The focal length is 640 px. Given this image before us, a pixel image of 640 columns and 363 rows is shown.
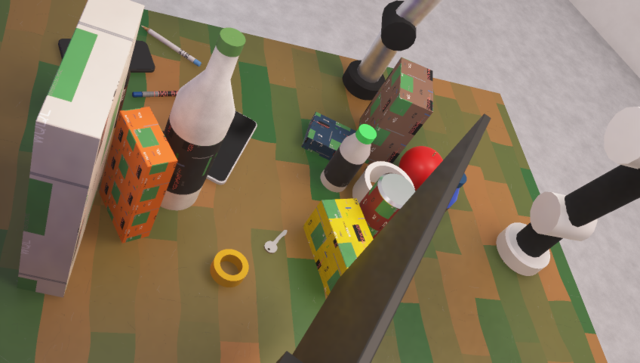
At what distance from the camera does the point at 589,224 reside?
40.96 inches

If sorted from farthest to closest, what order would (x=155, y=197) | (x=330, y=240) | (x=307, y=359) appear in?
(x=330, y=240), (x=155, y=197), (x=307, y=359)

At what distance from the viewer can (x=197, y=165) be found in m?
0.839

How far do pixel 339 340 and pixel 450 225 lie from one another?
0.657 m

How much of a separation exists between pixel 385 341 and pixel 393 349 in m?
0.016

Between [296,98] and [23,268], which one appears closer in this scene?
[23,268]

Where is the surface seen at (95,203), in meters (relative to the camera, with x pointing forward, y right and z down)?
(0.871, -0.307, 0.029)

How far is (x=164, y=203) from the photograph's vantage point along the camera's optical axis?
2.962 ft

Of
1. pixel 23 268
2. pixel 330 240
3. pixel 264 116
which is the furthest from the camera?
pixel 264 116

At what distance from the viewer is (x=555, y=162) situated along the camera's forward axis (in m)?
2.525

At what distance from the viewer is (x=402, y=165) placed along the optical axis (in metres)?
1.110

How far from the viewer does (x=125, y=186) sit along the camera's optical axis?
2.613 feet

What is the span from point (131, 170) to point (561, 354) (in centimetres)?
74.8

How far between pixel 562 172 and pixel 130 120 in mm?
2106

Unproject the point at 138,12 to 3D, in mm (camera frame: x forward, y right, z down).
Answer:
(668, -190, -177)

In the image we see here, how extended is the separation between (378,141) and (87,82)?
59.3 cm

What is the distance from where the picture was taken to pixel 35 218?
65.0 cm

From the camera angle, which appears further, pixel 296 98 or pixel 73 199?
pixel 296 98

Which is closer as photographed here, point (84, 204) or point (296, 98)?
point (84, 204)

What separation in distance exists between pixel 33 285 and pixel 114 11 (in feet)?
1.112

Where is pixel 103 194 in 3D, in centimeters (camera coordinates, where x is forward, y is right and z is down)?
(87.1, -29.6, 1.8)

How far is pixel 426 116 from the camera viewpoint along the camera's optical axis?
3.393ft

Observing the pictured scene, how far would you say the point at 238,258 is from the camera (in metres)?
0.889
